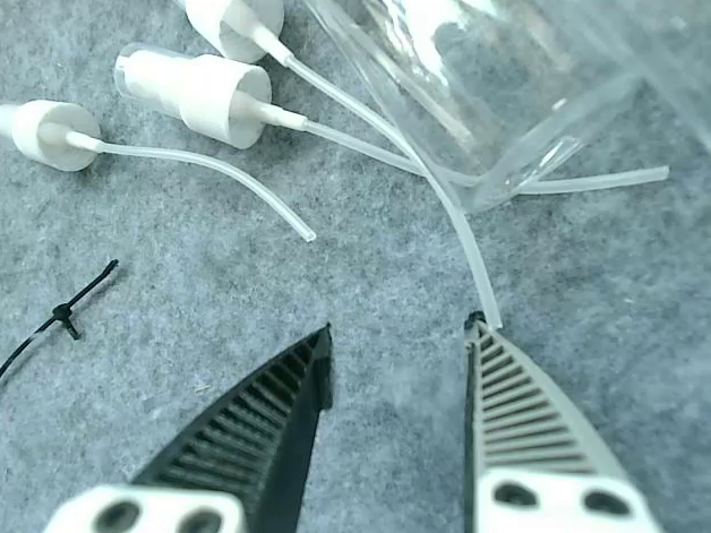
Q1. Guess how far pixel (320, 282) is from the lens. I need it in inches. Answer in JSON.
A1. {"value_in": 5.7}

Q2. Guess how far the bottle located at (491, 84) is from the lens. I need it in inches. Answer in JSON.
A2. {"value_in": 4.8}

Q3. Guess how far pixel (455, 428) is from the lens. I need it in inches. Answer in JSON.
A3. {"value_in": 5.1}

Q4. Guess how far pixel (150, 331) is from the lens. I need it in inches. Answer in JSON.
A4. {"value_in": 6.8}

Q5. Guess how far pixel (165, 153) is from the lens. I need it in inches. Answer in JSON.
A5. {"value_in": 6.5}

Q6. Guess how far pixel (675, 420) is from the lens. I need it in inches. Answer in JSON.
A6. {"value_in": 4.3}

